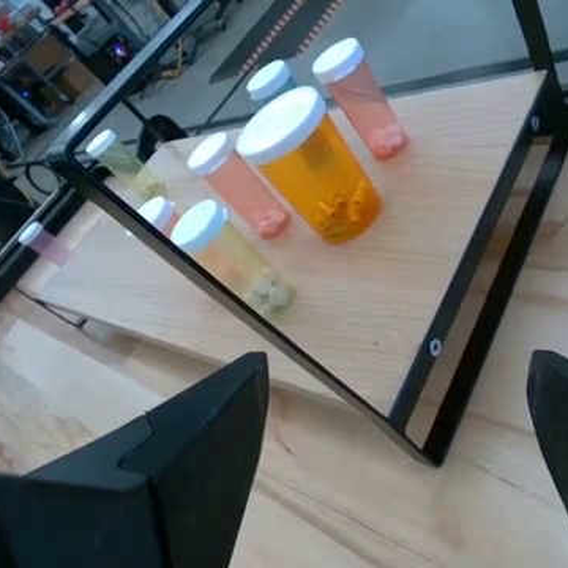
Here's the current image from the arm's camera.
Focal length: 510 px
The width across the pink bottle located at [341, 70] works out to 2.2cm.
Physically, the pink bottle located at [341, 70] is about 6.3cm in length.
